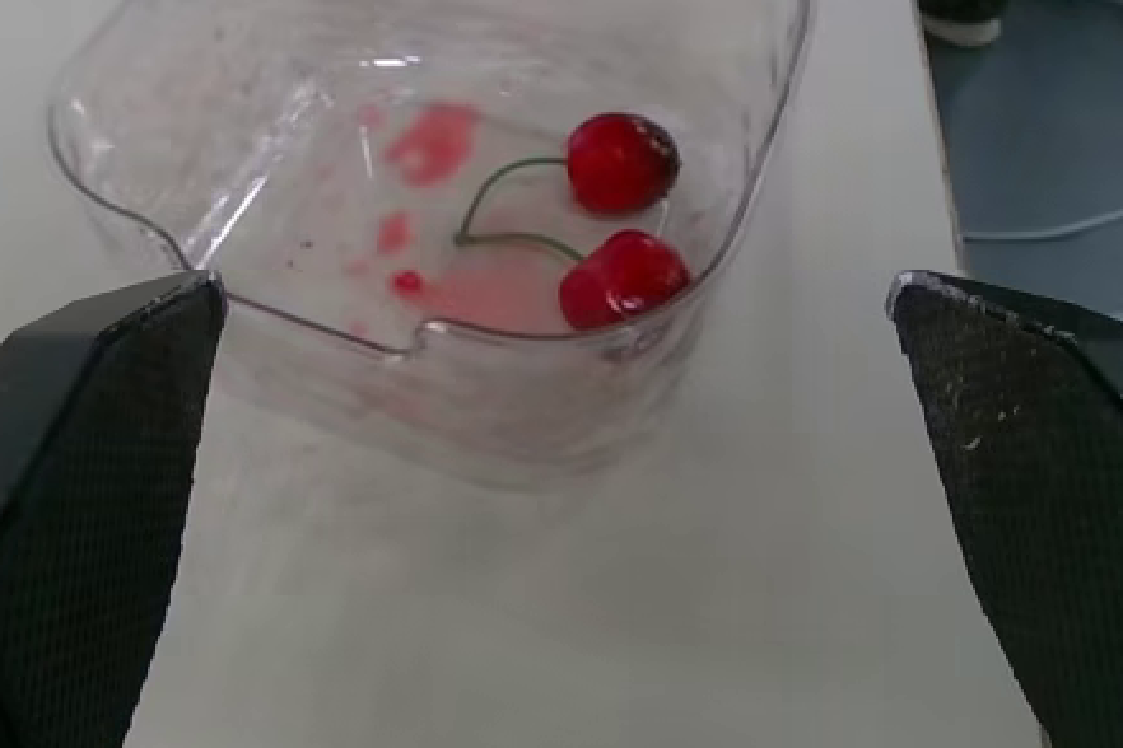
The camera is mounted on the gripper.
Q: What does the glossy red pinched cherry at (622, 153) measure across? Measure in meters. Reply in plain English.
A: The estimated width of the glossy red pinched cherry at (622, 153) is 0.030 meters.
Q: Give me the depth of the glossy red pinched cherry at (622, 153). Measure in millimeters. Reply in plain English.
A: The depth of the glossy red pinched cherry at (622, 153) is 272 millimeters.
